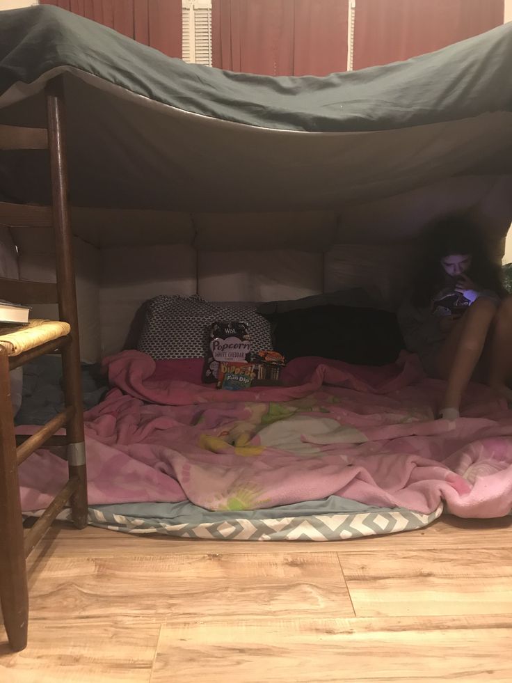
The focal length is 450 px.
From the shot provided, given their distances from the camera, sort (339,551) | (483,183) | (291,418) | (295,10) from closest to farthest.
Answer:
1. (339,551)
2. (291,418)
3. (483,183)
4. (295,10)

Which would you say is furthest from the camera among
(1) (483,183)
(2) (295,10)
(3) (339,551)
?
(2) (295,10)

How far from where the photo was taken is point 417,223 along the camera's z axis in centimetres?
163

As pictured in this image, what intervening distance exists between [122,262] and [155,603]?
140 cm

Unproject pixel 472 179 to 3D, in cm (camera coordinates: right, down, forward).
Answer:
(72, -53, 147)

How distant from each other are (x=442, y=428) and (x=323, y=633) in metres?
0.63

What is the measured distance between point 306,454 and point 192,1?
2.22 meters

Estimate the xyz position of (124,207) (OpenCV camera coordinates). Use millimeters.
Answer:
(-463, -471, 1571)

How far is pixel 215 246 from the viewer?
1.77 meters

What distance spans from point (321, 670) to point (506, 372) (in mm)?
1062

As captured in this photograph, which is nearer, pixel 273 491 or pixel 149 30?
pixel 273 491

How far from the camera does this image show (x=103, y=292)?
1.80 metres

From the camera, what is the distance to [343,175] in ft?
3.96

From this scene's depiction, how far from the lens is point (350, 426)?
1134mm

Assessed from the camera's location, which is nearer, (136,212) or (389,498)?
(389,498)

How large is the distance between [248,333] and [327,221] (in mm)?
518

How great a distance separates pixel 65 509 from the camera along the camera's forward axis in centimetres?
84

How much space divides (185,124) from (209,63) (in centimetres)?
161

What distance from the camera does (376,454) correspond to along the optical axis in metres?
1.00

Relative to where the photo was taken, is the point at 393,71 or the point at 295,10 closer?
the point at 393,71

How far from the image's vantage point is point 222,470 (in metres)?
0.92

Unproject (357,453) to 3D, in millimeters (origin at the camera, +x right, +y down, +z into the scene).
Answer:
(231, 255, 1015)

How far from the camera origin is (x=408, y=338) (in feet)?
5.37
